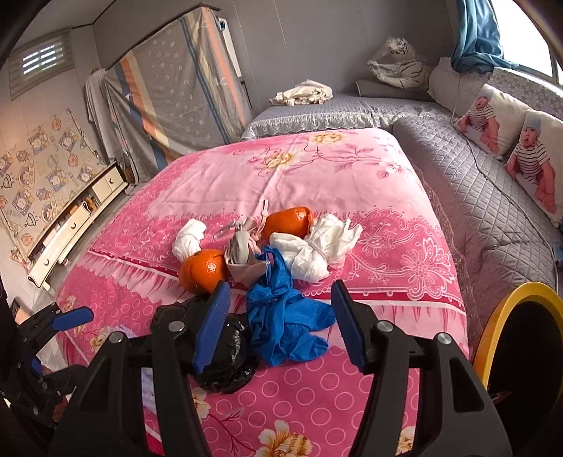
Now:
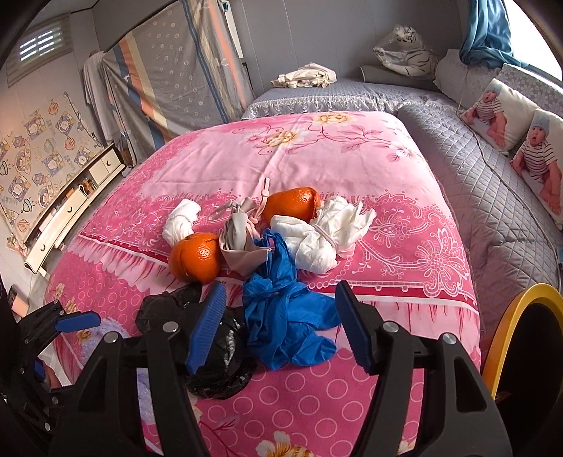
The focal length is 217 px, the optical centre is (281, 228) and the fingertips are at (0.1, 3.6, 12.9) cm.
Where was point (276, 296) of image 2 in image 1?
[275, 302]
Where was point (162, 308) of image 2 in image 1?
[173, 316]
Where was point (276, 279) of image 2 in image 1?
[274, 288]
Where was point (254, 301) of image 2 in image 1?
[256, 307]
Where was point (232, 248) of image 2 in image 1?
[236, 262]
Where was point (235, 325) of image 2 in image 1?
[240, 326]
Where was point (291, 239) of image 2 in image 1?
[287, 253]
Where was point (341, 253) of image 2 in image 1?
[333, 265]
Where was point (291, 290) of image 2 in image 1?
[286, 295]
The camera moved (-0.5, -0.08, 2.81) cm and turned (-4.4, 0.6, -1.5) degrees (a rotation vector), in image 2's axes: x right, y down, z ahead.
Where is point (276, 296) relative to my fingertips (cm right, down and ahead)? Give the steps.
Match in image 1: (275, 302)
Lens distortion: too large to triangulate
Depth: about 14.5 cm
Right of the camera: about -0.3 cm
Down from the camera: about 4.7 cm
From the fingertips = (right, down, depth) - fingertips = (-0.3, 4.7, 14.5) - (0.1, 3.6, 12.9) = (-0.4, 1.1, 1.6) cm
Between the fingers? maybe
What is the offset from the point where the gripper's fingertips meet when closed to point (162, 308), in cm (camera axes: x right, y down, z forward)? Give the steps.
Match in image 1: (173, 316)
Lens distortion: large, but it has little effect on this depth
Without the rotation = (173, 316) rotated by (4.4, -0.6, 1.5) degrees = (171, 295)
Disparity in y = 295 - 308 = -13 px
Pixels from centre = 295 - 228 = 67 px
Depth = (focal length * move down - pixels from centre * move ahead) / disparity = (217 * (-0.08) - 67 * 2.81) / (-13) = (-17.36 - 188.27) / (-13) = -205.63 / (-13) = 15.8 cm
Right of the camera: about -10.4 cm
Down from the camera: about 7.0 cm
From the fingertips = (right, down, depth) - fingertips = (-10.4, 7.0, 15.8) - (0.1, 3.6, 12.9) = (-10.5, 3.4, 2.9) cm
Between the fingers? no
